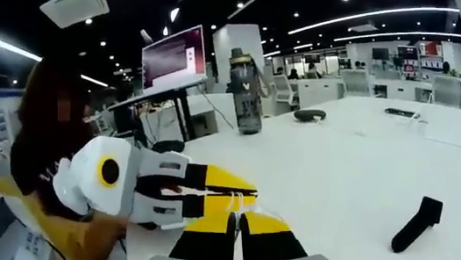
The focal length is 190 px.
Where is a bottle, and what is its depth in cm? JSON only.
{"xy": [244, 73], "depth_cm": 49.3}
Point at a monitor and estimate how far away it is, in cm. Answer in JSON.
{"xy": [173, 59], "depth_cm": 74.7}
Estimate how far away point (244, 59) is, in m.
0.491
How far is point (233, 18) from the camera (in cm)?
430.1
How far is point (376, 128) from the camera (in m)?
0.415
